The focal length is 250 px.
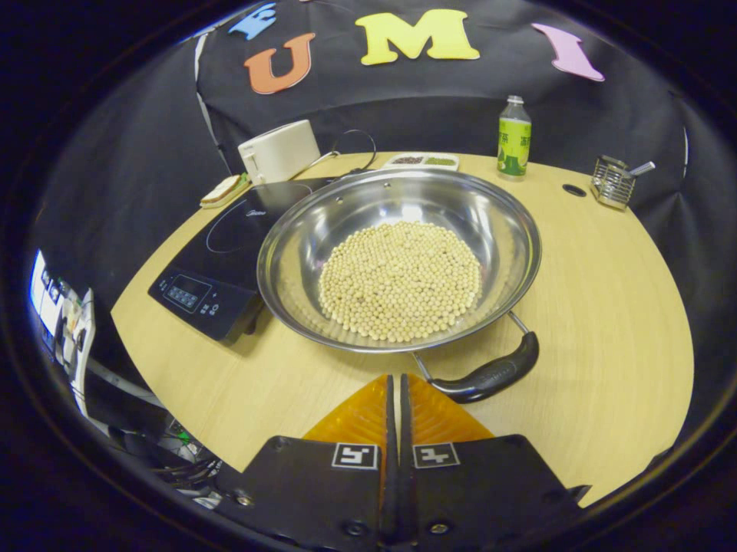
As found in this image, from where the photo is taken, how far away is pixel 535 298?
0.218 meters

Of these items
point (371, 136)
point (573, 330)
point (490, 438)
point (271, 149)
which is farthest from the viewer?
point (371, 136)

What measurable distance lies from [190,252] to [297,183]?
9.53 inches

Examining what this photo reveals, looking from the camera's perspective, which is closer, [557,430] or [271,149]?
[557,430]

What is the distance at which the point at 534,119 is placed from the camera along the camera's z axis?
44.5cm

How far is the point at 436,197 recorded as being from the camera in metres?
0.303

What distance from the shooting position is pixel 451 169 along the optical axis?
453mm

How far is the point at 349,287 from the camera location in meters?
0.281

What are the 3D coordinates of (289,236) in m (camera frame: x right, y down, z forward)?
(-0.095, -0.053, 0.280)

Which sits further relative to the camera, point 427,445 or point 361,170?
point 361,170

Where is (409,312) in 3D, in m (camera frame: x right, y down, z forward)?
(0.041, 0.042, 0.243)

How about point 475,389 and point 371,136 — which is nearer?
point 475,389

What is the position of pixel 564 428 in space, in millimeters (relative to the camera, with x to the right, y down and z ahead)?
(160, 146, 117)

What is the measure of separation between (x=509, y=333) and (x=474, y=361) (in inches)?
1.91

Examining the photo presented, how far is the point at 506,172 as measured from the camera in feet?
1.309

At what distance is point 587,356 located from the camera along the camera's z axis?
0.504 ft

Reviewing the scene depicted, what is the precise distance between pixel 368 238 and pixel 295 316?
170mm

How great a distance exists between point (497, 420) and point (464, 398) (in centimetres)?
6.7

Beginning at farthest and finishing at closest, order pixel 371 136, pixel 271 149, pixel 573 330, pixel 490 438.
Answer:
pixel 371 136 → pixel 271 149 → pixel 573 330 → pixel 490 438

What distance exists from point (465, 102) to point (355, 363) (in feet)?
2.543

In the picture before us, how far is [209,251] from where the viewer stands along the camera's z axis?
32.0cm

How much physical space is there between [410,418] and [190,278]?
1.113ft

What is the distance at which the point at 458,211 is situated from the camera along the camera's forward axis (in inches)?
11.41
